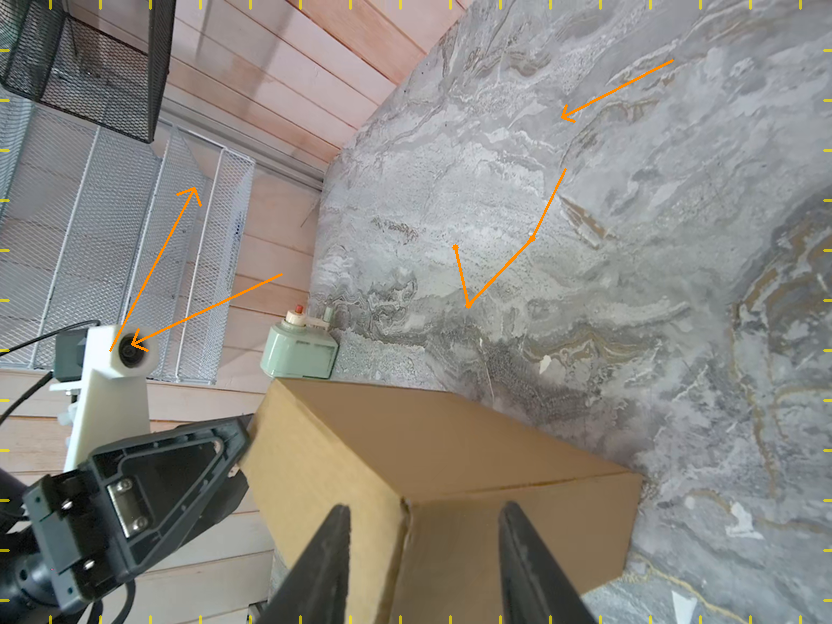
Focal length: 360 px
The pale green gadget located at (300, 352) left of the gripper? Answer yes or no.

yes

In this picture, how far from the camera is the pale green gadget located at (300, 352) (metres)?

0.476 m

